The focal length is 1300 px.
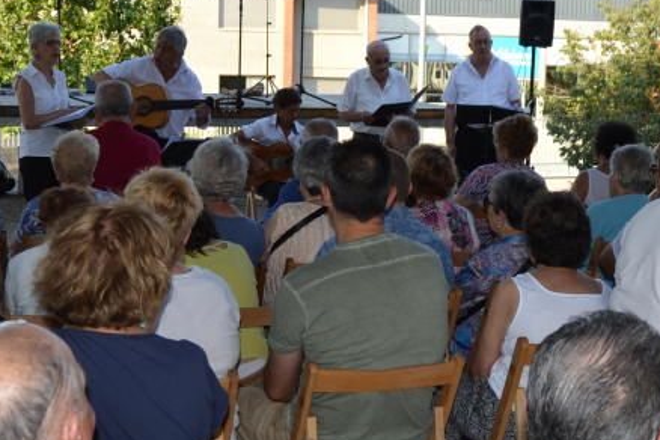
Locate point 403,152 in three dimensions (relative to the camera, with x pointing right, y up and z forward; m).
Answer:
(0.38, 0.35, 6.73)

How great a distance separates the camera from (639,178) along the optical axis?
577 centimetres

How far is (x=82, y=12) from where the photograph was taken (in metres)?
23.9

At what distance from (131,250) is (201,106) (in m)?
6.98

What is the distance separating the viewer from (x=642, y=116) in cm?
2213

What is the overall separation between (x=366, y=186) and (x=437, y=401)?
0.76 meters

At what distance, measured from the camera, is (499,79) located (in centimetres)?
1096

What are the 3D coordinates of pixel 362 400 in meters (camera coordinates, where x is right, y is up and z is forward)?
(0.10, -0.53, 3.83)

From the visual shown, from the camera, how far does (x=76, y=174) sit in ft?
17.5

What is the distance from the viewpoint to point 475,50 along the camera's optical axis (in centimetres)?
1084

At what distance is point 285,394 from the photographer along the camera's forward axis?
12.5 ft

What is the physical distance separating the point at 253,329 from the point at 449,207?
122 cm

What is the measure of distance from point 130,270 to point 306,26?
35.5m

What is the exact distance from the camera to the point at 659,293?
355cm

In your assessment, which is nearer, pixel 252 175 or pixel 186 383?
pixel 186 383

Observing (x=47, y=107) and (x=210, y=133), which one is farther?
(x=210, y=133)

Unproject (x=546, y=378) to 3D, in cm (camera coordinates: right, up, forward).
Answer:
(32, -23, 189)

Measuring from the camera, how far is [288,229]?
5060mm

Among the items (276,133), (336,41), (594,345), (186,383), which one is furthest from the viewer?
(336,41)

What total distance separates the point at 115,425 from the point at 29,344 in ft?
3.38

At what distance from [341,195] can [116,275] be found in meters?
0.94

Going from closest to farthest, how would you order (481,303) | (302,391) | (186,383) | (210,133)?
(186,383), (302,391), (481,303), (210,133)

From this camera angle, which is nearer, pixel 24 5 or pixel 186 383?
pixel 186 383
